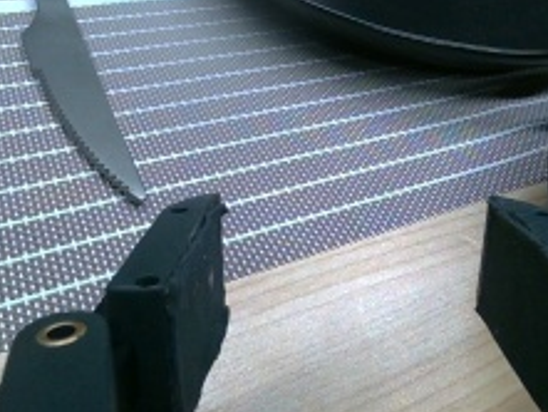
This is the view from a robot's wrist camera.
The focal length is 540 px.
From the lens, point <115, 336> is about 7 centimeters away.
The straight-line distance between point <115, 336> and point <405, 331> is 8 centimeters.
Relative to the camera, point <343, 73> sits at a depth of 22 centimeters.
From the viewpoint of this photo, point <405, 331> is 14 centimeters away.
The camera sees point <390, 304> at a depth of 14 centimeters.
